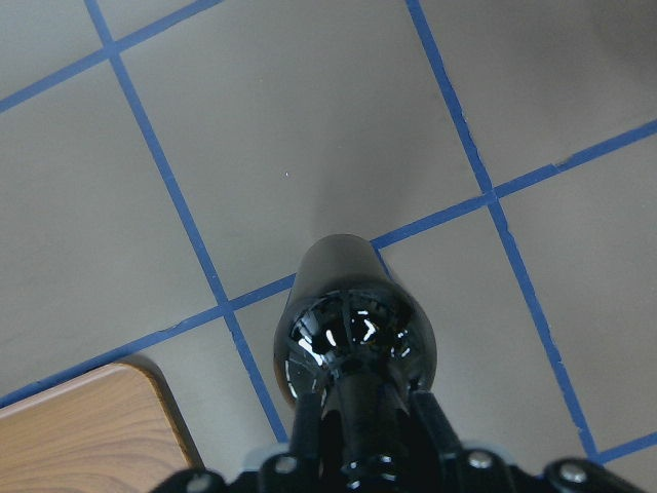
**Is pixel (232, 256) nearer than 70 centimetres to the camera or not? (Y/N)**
Y

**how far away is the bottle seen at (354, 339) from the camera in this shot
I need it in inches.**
7.2 inches

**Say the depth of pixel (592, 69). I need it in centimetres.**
37.3 centimetres

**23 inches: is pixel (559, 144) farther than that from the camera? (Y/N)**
N

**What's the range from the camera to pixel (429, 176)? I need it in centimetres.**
39.0 centimetres

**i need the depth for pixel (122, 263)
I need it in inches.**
16.5 inches

